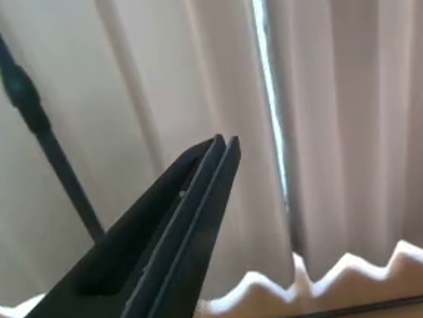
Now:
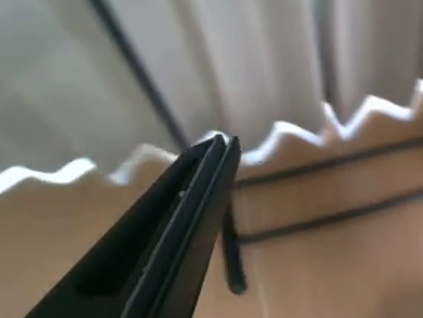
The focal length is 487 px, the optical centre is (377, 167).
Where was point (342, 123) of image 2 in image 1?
[313, 278]
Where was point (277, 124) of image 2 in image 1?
[247, 275]
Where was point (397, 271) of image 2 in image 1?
out of view
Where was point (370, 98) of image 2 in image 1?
[345, 255]
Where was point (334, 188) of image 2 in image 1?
out of view
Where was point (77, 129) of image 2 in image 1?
[42, 264]
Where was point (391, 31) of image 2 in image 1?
[361, 190]
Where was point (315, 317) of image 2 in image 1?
out of view
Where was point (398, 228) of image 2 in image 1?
out of view
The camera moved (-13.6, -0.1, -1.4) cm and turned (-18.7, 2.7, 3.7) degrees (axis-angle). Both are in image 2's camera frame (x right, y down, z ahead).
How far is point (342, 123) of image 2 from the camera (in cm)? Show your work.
Match in image 1: (313, 278)
Lens distortion: small
Without the rotation = (313, 278) rotated by (18.7, -2.7, -3.7) degrees = (293, 122)
Parallax in x = 293 - 342 = -49 px
Pixels from centre = 293 - 377 = -84 px
Depth = (focal length × move right - pixels from centre × move ahead) / parallax = (487 × (-13.6) - (-84) × (-1.4)) / (-49) = (-6623.2 - 117.6) / (-49) = -6740.8 / (-49) = 137.6 cm
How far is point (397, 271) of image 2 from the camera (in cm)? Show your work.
Match in image 1: out of view, so can't triangulate
Estimated depth ≈ 122.6 cm
